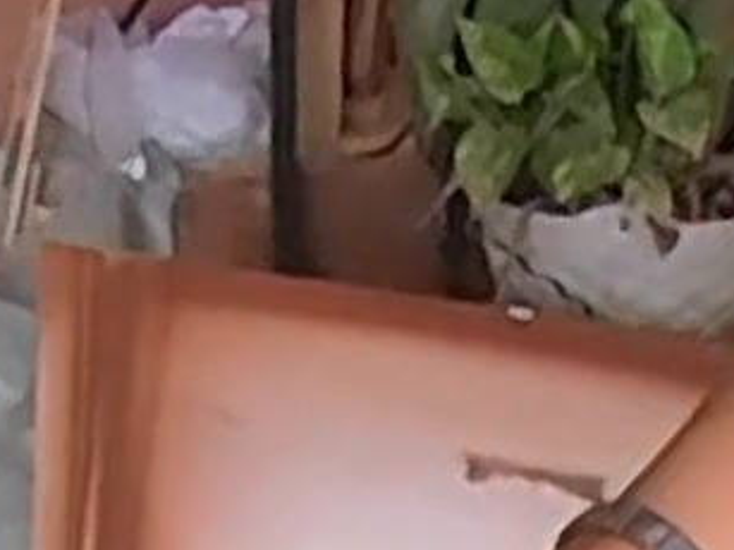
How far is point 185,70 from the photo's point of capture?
5.578ft

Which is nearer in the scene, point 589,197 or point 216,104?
point 589,197

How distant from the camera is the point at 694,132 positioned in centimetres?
111.0

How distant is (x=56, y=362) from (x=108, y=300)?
1.95 inches

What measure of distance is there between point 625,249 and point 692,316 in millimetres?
65

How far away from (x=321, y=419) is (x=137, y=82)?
2.003ft

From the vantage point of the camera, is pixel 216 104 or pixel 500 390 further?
pixel 216 104

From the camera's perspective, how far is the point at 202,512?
3.753 ft

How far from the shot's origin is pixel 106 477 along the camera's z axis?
1150 mm

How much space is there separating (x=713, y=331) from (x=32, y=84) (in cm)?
72.2

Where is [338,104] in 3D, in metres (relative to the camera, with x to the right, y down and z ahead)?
(-0.025, -0.149, 1.647)

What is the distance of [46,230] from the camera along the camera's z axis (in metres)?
1.63

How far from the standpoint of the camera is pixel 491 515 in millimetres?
1148

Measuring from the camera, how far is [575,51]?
1194 millimetres

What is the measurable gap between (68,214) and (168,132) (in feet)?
0.38

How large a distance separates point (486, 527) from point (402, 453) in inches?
2.67

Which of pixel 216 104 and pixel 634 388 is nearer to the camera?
pixel 634 388

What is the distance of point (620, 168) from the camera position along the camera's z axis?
1115mm

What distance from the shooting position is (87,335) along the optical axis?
1158 millimetres

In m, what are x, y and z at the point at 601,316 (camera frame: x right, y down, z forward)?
(0.146, 0.026, 1.167)

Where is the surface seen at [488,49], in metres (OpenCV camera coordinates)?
(0.073, -0.136, 1.131)
